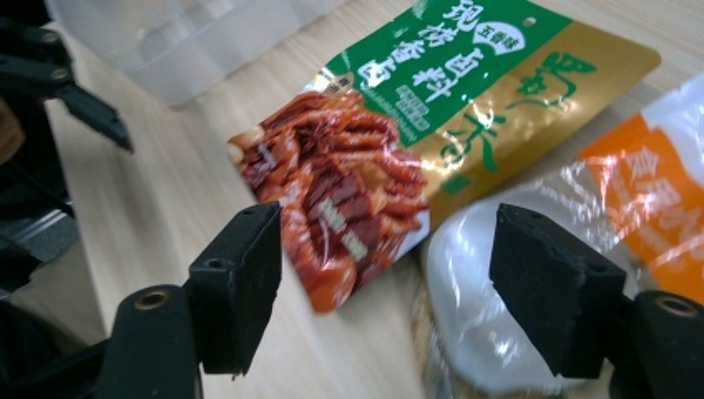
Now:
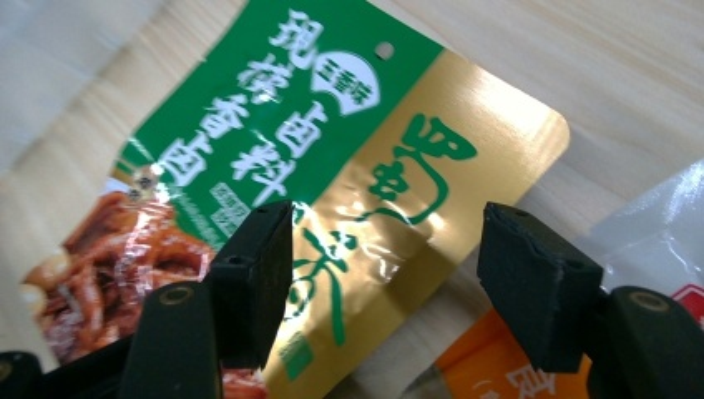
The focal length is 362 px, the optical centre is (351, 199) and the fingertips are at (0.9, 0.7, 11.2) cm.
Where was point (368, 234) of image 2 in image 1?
[515, 114]
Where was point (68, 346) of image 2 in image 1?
[260, 182]
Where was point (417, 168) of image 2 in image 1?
[553, 77]
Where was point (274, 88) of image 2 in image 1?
[443, 41]
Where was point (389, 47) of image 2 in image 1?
[533, 19]
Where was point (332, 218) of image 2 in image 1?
[487, 107]
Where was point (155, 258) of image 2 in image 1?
[345, 126]
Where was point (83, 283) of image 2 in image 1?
[283, 140]
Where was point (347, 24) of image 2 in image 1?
[503, 7]
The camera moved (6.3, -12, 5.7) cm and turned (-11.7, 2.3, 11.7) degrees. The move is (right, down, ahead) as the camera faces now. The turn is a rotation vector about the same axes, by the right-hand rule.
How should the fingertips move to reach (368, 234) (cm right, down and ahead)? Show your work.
Same point in image 1: (515, 114)
Lens distortion: small
With the camera's turn undone = (515, 114) rotated by (11.7, -2.3, -11.7) degrees = (481, 0)
Shift in y = 0 - 234 = -234 px
Pixels from centre = 0 - 199 = -199 px
Depth = (focal length * move down - pixels from centre * move ahead) / shift = (362 * (-12) - (-199) * 5.7) / (-234) = (-4344 - (-1134.3)) / (-234) = -3209.7 / (-234) = 13.7 cm
Right of the camera = (x - centre x) * depth / focal length = (368 - 351) * 13.7 / 362 = 0.6 cm
Down from the camera = (y - centre y) * depth / focal length = (234 - 199) * 13.7 / 362 = 1.3 cm
Offset = (right, down, depth) - fingertips = (0.6, 1.3, 13.7) - (0.9, 0.7, 11.2) = (-0.3, 0.6, 2.5) cm
Would the fingertips close on that exact spot? no
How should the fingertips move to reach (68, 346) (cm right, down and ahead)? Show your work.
Same point in image 1: (260, 182)
Lens distortion: small
With the camera's turn undone = (260, 182) rotated by (11.7, -2.3, -11.7) degrees = (233, 127)
Shift in y = 127 - 346 = -219 px
Pixels from centre = 127 - 199 = -72 px
Depth = (focal length * move down - pixels from centre * move ahead) / shift = (362 * (-12) - (-72) * 5.7) / (-219) = (-4344 - (-410.4)) / (-219) = -3933.6 / (-219) = 18.0 cm
Right of the camera = (x - centre x) * depth / focal length = (68 - 351) * 18.0 / 362 = -14.1 cm
Down from the camera = (y - centre y) * depth / focal length = (346 - 199) * 18.0 / 362 = 7.3 cm
Offset = (right, down, depth) - fingertips = (-14.1, 7.3, 18.0) - (0.9, 0.7, 11.2) = (-15.0, 6.6, 6.8) cm
Would the fingertips close on that exact spot? no
